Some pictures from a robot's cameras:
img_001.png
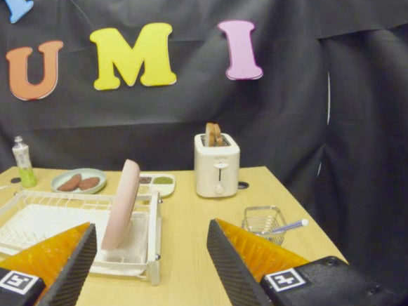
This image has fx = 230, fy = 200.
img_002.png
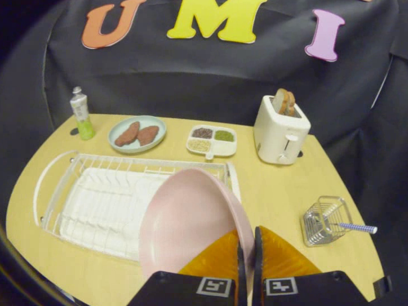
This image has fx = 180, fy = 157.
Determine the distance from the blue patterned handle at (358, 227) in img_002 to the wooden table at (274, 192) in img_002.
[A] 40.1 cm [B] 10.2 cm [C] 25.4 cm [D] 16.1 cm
C
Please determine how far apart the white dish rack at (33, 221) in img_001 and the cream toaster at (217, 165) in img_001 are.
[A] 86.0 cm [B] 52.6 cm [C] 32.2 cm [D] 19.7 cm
B
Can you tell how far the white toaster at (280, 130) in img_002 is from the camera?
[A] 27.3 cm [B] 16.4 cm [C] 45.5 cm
C
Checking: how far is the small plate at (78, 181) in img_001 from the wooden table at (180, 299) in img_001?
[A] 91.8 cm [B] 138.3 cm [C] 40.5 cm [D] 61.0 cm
D
